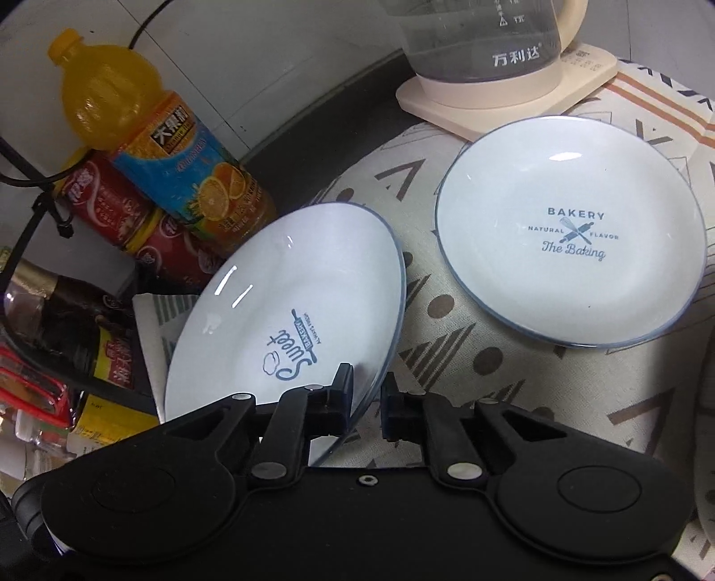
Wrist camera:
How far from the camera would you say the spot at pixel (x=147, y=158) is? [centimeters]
Approx. 19.2 centimeters.
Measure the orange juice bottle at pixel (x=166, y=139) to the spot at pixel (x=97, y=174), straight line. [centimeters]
Approx. 8.4 centimeters.
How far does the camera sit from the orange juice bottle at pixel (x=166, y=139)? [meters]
Approx. 0.193 meters.
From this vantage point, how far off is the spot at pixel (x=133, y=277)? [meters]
Approx. 0.277 meters.
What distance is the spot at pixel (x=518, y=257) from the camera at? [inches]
Approx. 7.3 inches.
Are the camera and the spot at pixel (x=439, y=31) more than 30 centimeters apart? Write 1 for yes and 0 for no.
0
